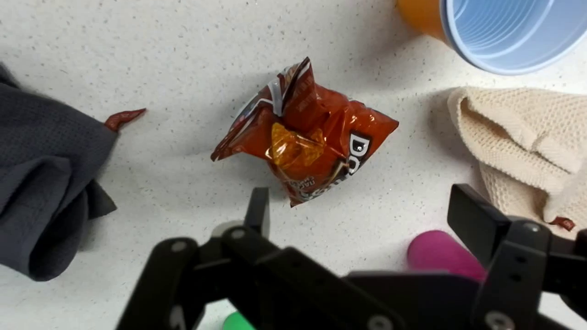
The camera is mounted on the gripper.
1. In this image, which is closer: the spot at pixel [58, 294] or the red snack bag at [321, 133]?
The red snack bag at [321, 133].
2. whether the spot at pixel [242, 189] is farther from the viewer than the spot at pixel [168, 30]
yes
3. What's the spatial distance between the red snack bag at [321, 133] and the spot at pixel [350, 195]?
It comes to 0.130 meters.
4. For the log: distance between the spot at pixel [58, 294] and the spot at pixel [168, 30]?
My estimate is 0.330 meters.
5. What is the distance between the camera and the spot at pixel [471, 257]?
Roughly 0.335 meters.
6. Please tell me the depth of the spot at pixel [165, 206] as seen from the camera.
Depth: 0.353 meters.
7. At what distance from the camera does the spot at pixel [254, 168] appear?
Looks like 0.342 meters.
